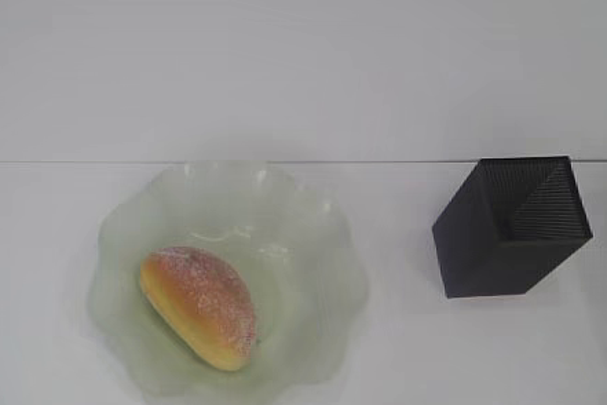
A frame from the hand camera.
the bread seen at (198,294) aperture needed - 0.066 meters
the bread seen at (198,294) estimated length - 0.107 meters
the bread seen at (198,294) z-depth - 0.509 meters
